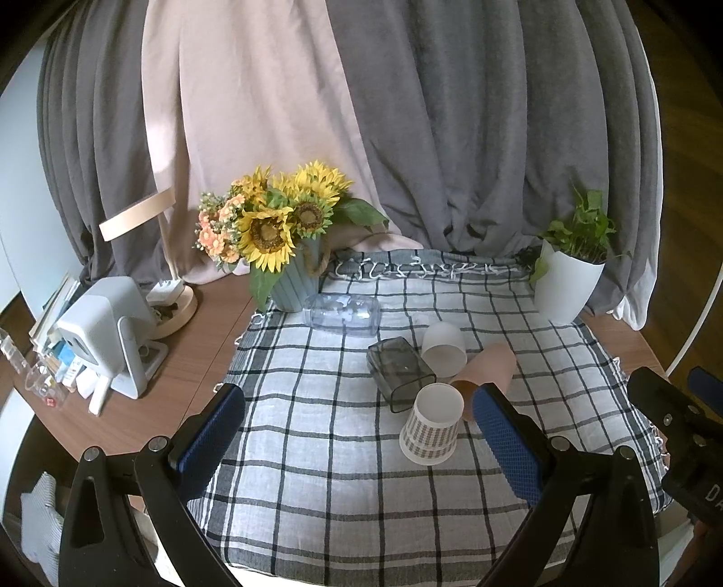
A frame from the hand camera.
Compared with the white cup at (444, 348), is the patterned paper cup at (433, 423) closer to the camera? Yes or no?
yes

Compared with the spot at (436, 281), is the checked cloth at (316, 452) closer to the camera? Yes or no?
yes

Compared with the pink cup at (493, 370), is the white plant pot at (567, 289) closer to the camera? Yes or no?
no

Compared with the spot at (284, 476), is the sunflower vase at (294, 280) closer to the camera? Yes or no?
no

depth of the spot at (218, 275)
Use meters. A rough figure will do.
0.68 meters

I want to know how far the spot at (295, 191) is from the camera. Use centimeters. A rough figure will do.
38 centimeters

